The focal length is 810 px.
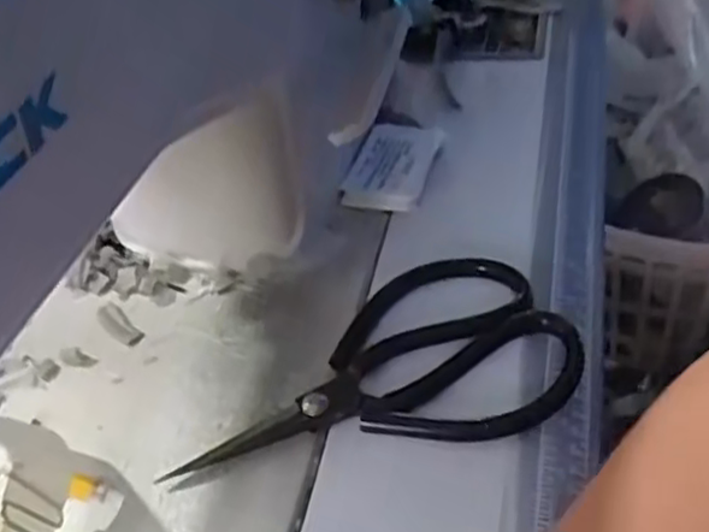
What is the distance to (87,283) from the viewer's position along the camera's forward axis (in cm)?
43.7

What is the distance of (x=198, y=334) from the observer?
1.331 feet

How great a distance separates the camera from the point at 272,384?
38.1 centimetres

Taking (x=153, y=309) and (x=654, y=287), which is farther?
(x=654, y=287)

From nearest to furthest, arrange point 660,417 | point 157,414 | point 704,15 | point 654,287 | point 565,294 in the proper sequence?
point 660,417
point 157,414
point 654,287
point 704,15
point 565,294

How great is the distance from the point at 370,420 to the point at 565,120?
17.76 inches

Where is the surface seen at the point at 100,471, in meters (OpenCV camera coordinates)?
(-0.110, 0.089, 0.355)

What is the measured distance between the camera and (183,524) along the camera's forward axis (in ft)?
1.085

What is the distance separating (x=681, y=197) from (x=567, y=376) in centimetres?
36.4

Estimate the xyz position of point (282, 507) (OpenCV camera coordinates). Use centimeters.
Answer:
(-2.9, 9.8, 33.0)

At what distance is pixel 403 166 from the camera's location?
47.7cm

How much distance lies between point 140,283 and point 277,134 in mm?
123

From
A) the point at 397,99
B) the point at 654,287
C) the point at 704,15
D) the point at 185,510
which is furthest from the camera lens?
the point at 704,15

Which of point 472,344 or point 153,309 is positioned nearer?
point 472,344

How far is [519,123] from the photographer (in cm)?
67.0

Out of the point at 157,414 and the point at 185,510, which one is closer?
the point at 185,510

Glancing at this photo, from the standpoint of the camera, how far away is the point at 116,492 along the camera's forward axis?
346 millimetres

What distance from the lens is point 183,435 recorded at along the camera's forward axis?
36.6 cm

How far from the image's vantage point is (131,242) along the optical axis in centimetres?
44.9

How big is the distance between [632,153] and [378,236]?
36.8 centimetres

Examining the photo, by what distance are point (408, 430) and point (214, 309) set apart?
12.7 cm

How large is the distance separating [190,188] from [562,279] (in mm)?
574

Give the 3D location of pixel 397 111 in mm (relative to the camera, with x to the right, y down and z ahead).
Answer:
(28, -101, 533)
